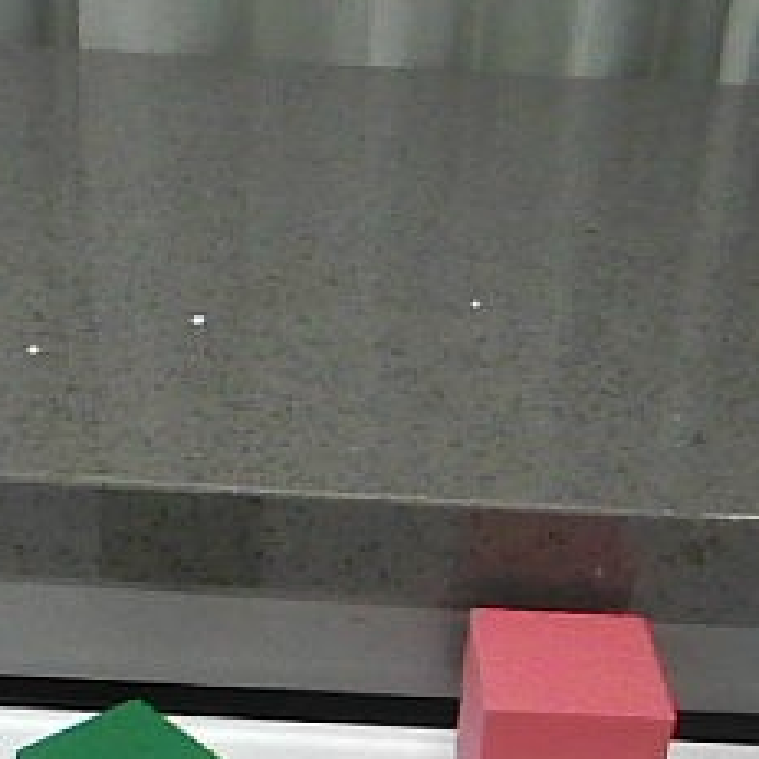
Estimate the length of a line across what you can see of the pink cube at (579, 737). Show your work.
Real span: about 6.4 cm
Opposite edges: (461, 731), (668, 742)
Span in pixels = sqrt((668 - 461)^2 + (742 - 731)^2) = 207 px
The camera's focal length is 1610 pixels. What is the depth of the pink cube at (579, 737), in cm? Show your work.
Depth = focal length * real span / span in pixels = 1610 * 6.4 / 207 = 49.8 cm
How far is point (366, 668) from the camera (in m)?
0.581
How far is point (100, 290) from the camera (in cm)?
69.8
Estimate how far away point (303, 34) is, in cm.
111.4
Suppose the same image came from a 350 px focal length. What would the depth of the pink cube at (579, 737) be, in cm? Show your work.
Depth = focal length * real span / span in pixels = 350 * 6.4 / 207 = 10.8 cm
